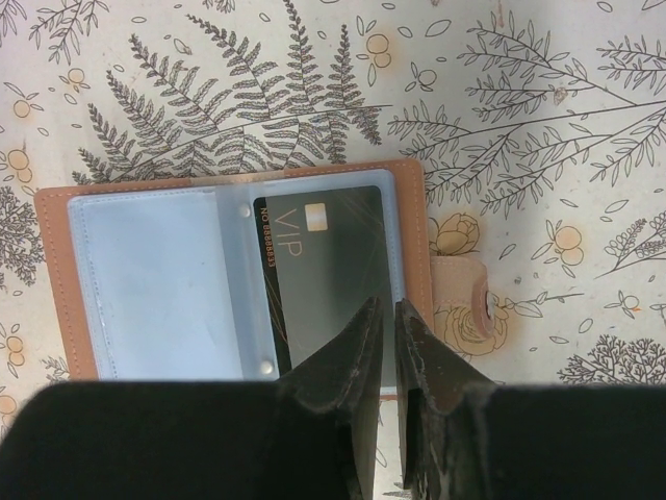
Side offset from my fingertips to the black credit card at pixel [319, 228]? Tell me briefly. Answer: About 1.1 in to the left.
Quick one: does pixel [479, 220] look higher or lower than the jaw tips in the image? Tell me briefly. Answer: Pixel [479, 220] is higher in the image.
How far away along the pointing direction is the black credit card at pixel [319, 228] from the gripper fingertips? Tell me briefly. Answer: Roughly 1.8 in ahead of the tips.
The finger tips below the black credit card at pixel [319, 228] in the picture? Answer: Yes.
